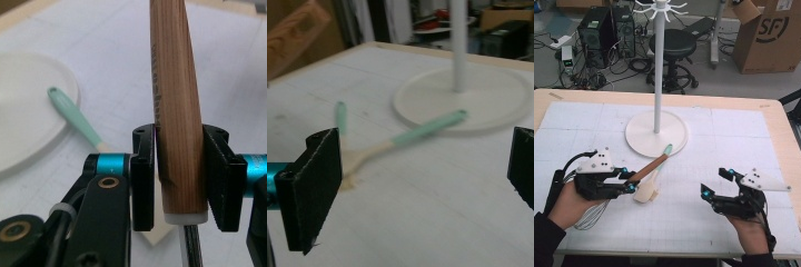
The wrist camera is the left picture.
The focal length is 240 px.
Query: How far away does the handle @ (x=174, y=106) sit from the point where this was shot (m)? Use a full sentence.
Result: The handle @ (x=174, y=106) has a depth from the camera of 0.082 meters.
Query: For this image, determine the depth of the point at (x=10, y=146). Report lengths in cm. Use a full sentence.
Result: From the lens, the point at (x=10, y=146) is about 25.2 centimeters away.
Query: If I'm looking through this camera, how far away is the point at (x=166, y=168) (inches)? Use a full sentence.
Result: From where the picture was taken, the point at (x=166, y=168) is about 3.3 inches away.
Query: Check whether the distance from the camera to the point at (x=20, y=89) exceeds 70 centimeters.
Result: No.
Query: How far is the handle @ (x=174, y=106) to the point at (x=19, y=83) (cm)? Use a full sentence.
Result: Measured in 3D, the distance from the handle @ (x=174, y=106) to the point at (x=19, y=83) is 28.3 centimeters.
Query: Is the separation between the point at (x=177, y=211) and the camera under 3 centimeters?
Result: No.
